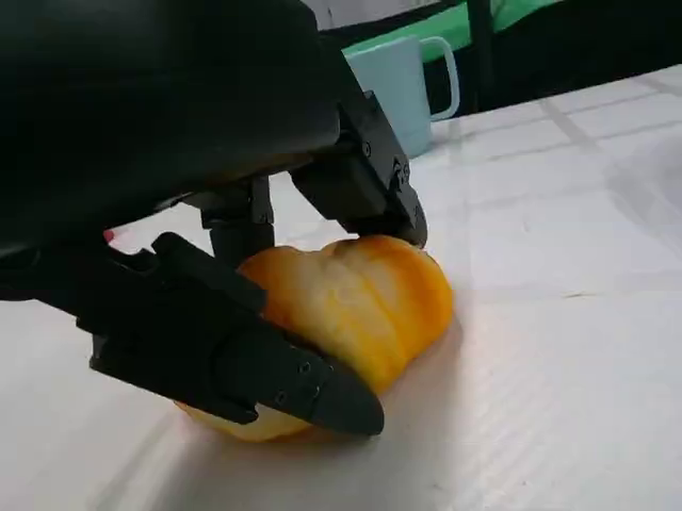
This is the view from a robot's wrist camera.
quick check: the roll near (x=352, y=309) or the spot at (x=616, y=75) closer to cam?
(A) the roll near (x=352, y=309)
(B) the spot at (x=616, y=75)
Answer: (A) the roll near (x=352, y=309)
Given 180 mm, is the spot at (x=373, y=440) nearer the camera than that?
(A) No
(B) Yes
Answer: (B) Yes
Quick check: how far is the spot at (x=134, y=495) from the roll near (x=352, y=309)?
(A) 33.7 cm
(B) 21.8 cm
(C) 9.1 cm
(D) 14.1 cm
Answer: (C) 9.1 cm
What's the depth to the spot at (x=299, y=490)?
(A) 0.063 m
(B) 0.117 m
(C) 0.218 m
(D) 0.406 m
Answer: (B) 0.117 m
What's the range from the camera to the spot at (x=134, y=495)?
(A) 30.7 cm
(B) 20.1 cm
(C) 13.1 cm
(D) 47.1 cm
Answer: (C) 13.1 cm
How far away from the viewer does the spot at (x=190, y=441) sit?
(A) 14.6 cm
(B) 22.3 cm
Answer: (A) 14.6 cm
